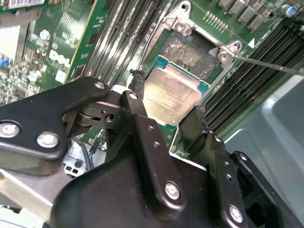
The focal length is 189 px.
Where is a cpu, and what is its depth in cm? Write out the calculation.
Location: (173, 95)
Edge pixels: (145, 80), (191, 108)
Size in the image = sqrt((191 - 145)^2 + (108 - 80)^2) = 54 px
True size ≈ 4.3 cm
Depth = focal length * true size / size in the image = 189 * 4.3 / 54 = 15.0 cm
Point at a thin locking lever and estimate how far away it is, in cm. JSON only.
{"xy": [268, 65], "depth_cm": 12.7}
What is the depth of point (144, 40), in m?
0.163
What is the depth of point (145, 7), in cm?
14.9
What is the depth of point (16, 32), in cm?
15.9
